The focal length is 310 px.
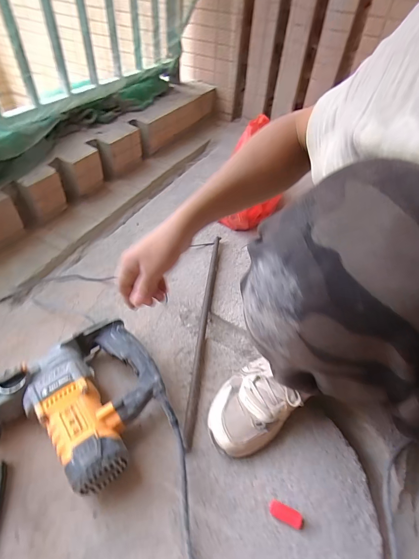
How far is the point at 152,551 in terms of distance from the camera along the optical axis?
16.54 inches

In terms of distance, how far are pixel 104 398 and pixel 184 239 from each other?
1.075ft

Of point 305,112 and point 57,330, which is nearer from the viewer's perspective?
point 305,112

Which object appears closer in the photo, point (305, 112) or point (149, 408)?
point (305, 112)

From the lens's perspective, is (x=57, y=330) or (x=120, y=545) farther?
(x=57, y=330)

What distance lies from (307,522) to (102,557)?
0.285 metres

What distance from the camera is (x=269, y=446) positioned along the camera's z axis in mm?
513

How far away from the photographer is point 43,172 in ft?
2.660

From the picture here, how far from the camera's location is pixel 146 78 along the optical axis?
3.689 feet

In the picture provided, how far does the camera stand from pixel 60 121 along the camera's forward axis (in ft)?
2.927

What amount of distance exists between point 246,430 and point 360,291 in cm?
40.5

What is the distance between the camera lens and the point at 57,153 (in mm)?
862

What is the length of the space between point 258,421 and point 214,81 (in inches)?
54.10

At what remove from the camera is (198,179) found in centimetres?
108.0

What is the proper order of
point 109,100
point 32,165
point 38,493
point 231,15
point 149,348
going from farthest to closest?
point 231,15
point 109,100
point 32,165
point 149,348
point 38,493

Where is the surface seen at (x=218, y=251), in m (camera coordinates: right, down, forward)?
(0.023, -0.075, 0.816)

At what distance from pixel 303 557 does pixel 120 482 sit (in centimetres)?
27.3

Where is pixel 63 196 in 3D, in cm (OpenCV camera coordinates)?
(-40.2, -22.6, 85.5)

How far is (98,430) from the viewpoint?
44.1 cm

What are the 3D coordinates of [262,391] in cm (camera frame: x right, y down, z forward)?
(8.5, 18.1, 50.3)

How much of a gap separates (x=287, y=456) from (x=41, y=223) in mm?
801

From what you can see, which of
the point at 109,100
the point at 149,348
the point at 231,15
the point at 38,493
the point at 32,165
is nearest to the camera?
the point at 38,493

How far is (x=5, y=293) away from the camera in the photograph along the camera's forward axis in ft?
2.271
